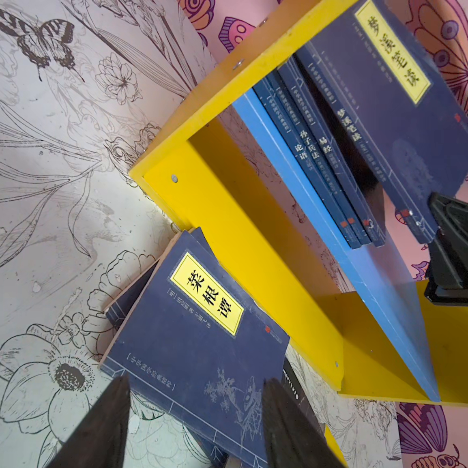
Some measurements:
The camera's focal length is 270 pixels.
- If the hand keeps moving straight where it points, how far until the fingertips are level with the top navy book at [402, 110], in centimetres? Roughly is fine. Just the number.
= 19
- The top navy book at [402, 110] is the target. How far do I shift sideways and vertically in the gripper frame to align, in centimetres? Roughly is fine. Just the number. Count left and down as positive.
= [-18, -7]
